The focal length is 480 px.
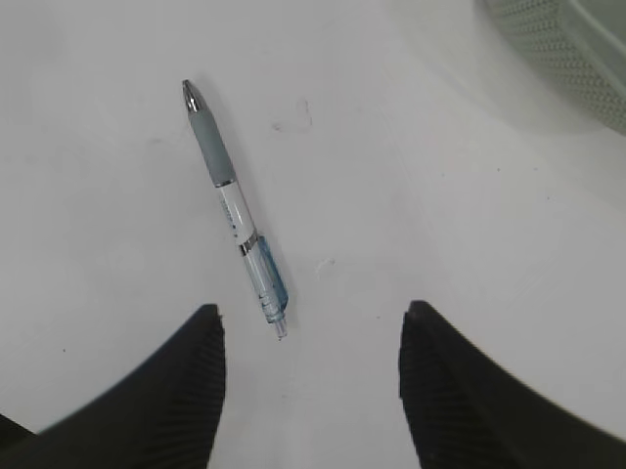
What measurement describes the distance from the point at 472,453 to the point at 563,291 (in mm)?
250

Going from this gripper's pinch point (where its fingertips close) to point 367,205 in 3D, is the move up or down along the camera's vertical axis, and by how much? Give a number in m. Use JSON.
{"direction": "up", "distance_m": 0.031}

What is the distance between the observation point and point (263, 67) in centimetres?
25.0

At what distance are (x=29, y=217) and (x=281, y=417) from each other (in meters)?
0.185

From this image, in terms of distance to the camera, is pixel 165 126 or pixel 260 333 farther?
pixel 260 333

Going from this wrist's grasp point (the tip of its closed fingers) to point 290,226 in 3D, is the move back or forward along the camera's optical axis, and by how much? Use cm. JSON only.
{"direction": "forward", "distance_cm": 14.9}

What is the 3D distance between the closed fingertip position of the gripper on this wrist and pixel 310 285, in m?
0.158

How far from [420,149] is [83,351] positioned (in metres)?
0.224

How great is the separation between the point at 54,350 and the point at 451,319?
0.762ft

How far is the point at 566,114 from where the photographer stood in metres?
0.264

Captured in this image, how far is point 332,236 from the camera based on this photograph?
27.2 centimetres

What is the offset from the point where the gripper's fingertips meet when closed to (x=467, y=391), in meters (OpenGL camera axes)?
(0.026, -0.003, 0.044)

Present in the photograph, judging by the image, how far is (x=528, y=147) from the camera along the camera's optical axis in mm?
267

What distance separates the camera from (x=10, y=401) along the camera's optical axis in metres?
0.285

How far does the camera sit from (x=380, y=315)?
0.285 m

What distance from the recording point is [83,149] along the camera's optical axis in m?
0.255

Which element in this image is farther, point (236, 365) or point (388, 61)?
point (236, 365)

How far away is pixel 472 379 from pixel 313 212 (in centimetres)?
19.2

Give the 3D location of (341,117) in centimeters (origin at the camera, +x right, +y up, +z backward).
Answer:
(1.4, 5.3, -25.8)

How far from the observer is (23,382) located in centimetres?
28.2

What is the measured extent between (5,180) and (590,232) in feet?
1.067

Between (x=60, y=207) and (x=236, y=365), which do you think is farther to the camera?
(x=236, y=365)

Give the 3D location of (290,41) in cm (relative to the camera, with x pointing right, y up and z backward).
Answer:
(-1.3, 9.0, -24.8)

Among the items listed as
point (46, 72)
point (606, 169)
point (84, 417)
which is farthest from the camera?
point (606, 169)

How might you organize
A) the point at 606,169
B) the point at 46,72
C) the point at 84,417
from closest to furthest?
the point at 84,417, the point at 46,72, the point at 606,169

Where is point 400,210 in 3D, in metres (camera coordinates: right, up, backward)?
(0.048, 0.003, -0.271)

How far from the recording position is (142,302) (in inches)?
10.83
